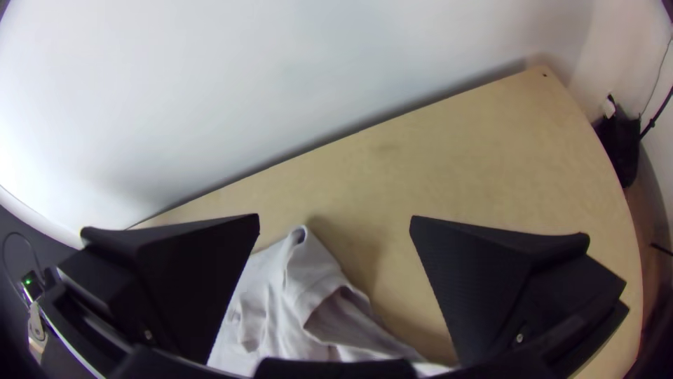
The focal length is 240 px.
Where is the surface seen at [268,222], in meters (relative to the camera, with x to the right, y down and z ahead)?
(-0.096, 0.089, 0.330)

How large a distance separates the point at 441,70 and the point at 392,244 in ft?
0.836

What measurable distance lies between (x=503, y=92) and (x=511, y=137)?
7.3cm

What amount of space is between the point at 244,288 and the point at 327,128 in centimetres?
26.8

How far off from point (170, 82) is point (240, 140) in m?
0.147

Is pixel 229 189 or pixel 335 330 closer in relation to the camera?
pixel 335 330

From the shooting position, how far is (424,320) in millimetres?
200

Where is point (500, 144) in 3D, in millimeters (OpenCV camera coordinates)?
(205, -19, 247)

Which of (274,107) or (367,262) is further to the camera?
(274,107)

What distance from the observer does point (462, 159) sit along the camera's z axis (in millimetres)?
262

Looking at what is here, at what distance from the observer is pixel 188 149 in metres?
0.344

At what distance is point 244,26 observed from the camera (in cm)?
21.4

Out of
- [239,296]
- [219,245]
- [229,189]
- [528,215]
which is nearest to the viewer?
[219,245]

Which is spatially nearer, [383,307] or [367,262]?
[383,307]

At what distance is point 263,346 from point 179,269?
291 millimetres

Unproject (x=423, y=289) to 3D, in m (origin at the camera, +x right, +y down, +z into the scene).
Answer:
(0.094, 0.137, 0.217)

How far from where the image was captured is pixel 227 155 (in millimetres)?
381

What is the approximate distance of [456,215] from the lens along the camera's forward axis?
0.784 feet

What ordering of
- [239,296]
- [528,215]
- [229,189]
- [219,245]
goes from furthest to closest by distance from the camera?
[229,189], [239,296], [528,215], [219,245]

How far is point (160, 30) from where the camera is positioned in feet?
0.594

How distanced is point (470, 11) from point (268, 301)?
45.4 cm

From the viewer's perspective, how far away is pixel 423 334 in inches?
7.58

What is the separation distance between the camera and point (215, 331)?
0.199ft
